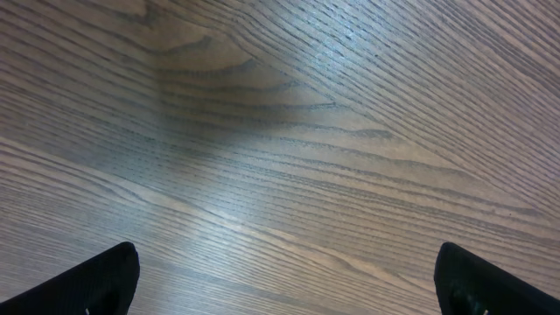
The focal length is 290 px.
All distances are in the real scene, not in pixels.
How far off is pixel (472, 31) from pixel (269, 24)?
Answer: 137 mm
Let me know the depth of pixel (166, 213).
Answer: 231 mm
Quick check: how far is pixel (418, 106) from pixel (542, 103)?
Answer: 101 mm
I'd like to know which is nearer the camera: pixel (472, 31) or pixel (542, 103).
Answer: pixel (472, 31)
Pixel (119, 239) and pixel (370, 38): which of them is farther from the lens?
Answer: pixel (119, 239)
